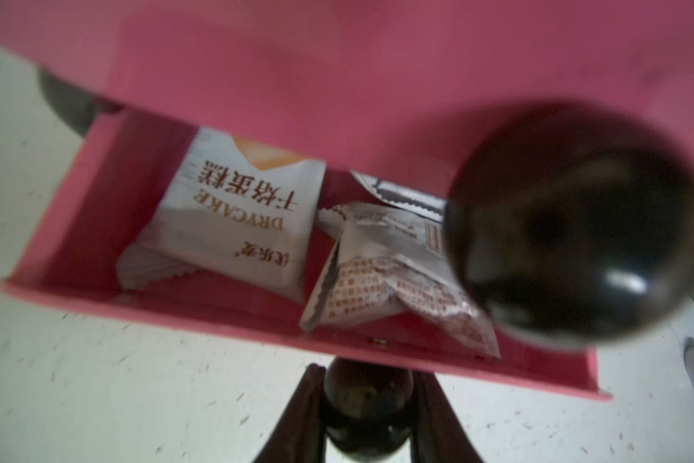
Horizontally, the drawer at <106, 191> is offset from the gripper to the left.
Seen from the gripper's frame, the fingertips reach the white packet at <260, 196> by moving 0.041 m to the left, 0.055 m up and 0.030 m forward.
The TCP, moving up or down in the tool frame to center on the drawer at <106, 191>, needs to go 0.066 m up.
